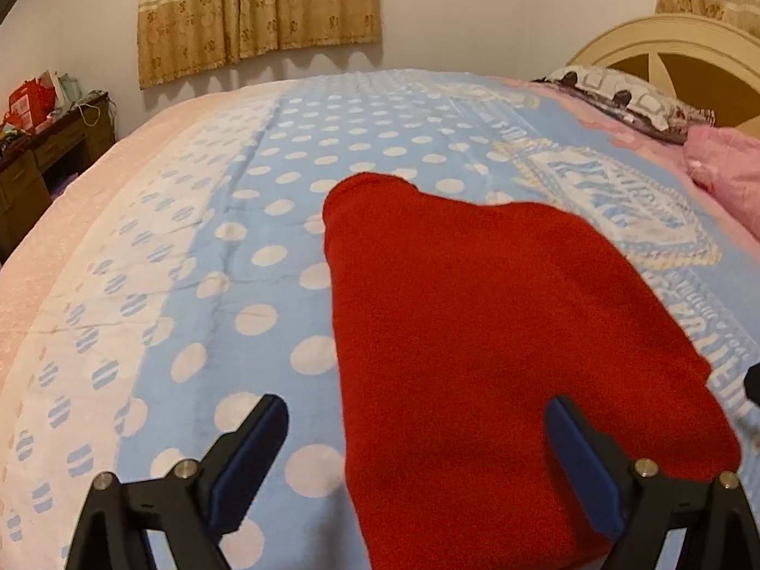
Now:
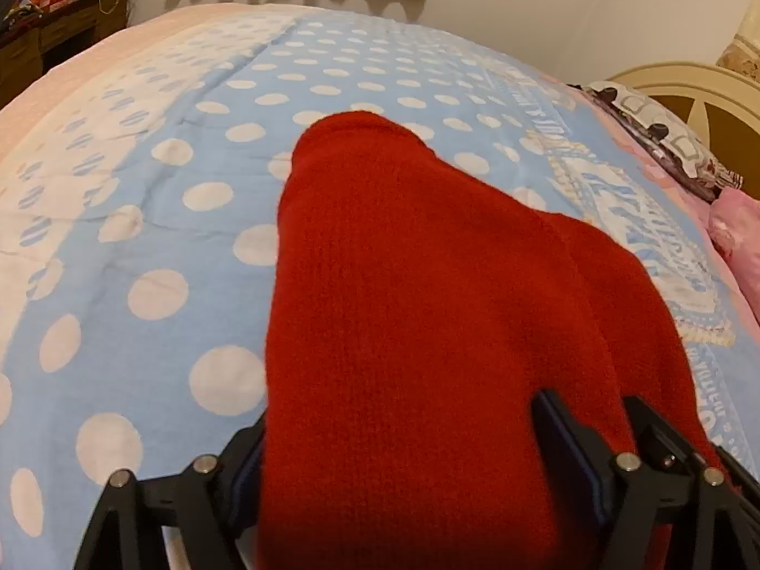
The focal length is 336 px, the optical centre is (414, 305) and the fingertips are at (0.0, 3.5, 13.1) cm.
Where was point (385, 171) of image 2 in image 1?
[386, 213]
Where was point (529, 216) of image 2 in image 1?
[495, 216]
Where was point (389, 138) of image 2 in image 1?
[382, 187]
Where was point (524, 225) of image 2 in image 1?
[493, 224]
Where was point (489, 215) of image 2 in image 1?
[468, 225]
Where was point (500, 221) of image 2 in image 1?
[476, 227]
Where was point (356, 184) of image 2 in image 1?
[364, 223]
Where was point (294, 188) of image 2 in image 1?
[329, 237]
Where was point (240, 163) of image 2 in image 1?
[285, 229]
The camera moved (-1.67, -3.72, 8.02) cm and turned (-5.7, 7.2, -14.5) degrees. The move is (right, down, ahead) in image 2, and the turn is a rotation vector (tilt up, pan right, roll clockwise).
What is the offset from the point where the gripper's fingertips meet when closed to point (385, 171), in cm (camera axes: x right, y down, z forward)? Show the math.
Same point in image 1: (386, 213)
Lens distortion: too large to triangulate
Depth ≈ 12.5 cm
Right of the camera ≈ -1.2 cm
Down from the camera ≈ -5.3 cm
Offset = (right, down, depth) − fingertips = (-1.2, -5.3, 12.5) − (0.0, 3.5, 13.1) = (-1.2, -8.8, -0.6) cm
Between the fingers? no
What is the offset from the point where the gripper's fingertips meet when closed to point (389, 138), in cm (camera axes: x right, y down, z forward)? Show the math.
Same point in image 1: (382, 187)
Lens distortion: too large to triangulate
Depth ≈ 15.2 cm
Right of the camera ≈ -1.2 cm
Down from the camera ≈ -8.3 cm
Offset = (right, down, depth) − fingertips = (-1.2, -8.3, 15.2) − (0.0, 3.5, 13.1) = (-1.2, -11.8, 2.1) cm
Between the fingers? no
